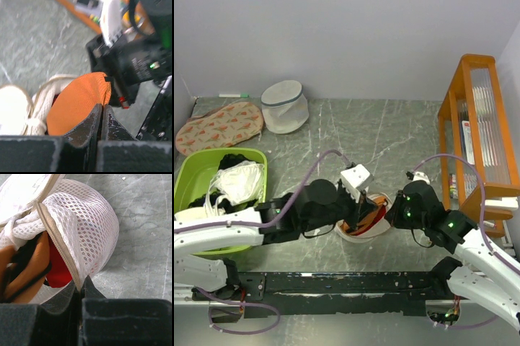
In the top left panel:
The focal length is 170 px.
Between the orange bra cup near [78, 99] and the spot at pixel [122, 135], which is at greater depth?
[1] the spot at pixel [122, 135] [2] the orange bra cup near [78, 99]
[2] the orange bra cup near [78, 99]
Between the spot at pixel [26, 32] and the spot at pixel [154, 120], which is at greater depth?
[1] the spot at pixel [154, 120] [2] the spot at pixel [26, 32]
[2] the spot at pixel [26, 32]
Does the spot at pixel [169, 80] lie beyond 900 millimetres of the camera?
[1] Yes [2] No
[2] No
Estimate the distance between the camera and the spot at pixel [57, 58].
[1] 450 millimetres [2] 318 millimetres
[1] 450 millimetres
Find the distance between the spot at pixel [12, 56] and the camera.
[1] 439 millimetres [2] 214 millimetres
[1] 439 millimetres
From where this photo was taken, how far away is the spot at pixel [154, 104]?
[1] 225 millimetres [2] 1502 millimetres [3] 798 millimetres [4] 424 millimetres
[4] 424 millimetres
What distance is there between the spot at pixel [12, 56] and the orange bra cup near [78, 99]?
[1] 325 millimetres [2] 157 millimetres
[1] 325 millimetres
